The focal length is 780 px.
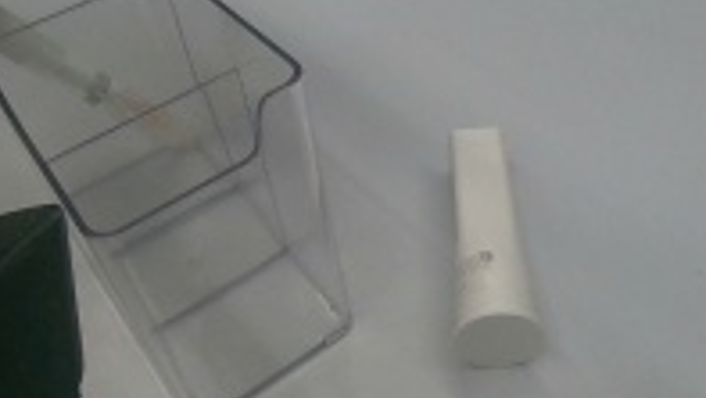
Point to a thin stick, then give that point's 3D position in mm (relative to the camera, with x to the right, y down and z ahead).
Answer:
[26,48], at (-94, -44, 226)

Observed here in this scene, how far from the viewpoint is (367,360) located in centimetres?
24.4

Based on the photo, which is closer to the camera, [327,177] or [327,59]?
[327,177]

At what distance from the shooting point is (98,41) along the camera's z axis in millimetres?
242

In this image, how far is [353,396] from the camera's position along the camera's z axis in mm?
236

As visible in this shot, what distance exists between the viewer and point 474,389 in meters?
0.23

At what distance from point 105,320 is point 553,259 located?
0.502 feet

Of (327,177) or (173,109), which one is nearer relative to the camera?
(173,109)

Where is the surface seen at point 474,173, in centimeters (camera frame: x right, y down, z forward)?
(4.2, -0.9, 26.6)

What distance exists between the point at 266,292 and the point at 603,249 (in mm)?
119

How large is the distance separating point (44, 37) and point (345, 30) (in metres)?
0.17

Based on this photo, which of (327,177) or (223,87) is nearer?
(223,87)

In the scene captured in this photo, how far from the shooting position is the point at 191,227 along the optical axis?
184mm

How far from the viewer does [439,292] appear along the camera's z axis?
259mm

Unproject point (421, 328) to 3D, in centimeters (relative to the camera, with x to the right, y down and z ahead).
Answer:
(2.2, 4.1, 25.0)

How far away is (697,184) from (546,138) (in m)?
0.06

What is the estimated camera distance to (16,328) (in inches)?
2.88

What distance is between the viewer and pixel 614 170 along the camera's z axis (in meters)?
0.29
